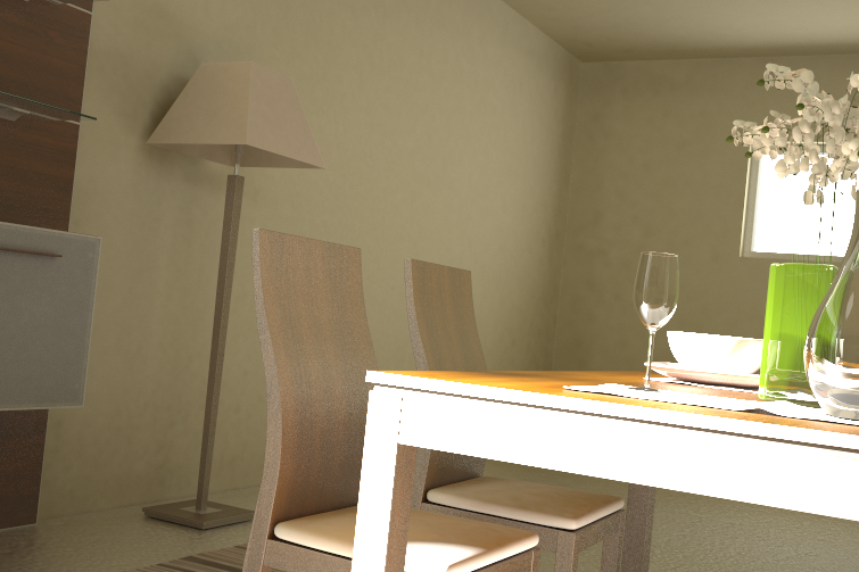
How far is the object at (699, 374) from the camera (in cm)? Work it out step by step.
Opposite edges: (651, 370), (759, 379)
True size: about 24.2 cm
Apparent size = sqrt((759 - 651)^2 + (379 - 370)^2) = 108 px
Focal length: about 1010 px
Depth = focal length * true size / apparent size = 1010 * 24.2 / 108 = 226.3 cm
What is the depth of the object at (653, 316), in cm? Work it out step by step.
Opposite edges: (659, 252), (647, 388)
True size: about 23.2 cm
Apparent size = sqrt((659 - 647)^2 + (388 - 252)^2) = 137 px
Depth = focal length * true size / apparent size = 1010 * 23.2 / 137 = 171.0 cm
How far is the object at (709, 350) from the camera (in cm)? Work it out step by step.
Opposite edges: (670, 348), (761, 357)
True size: about 20.5 cm
Apparent size = sqrt((761 - 670)^2 + (357 - 348)^2) = 91 px
Depth = focal length * true size / apparent size = 1010 * 20.5 / 91 = 227.5 cm
